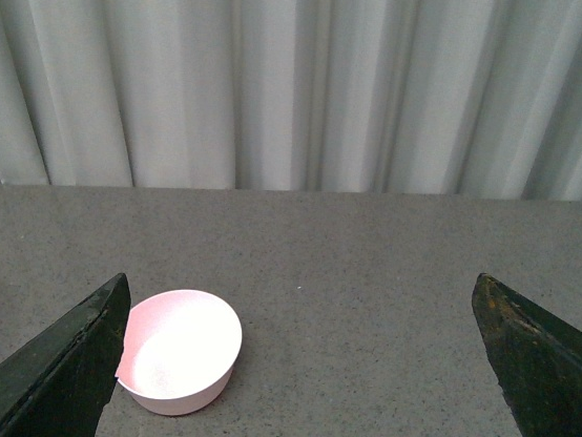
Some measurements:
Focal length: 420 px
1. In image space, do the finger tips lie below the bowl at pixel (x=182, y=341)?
no
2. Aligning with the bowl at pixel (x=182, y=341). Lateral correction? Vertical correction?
left: 3.5 in, down: 11.3 in
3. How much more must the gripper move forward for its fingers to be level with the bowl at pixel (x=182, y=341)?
8.8 in
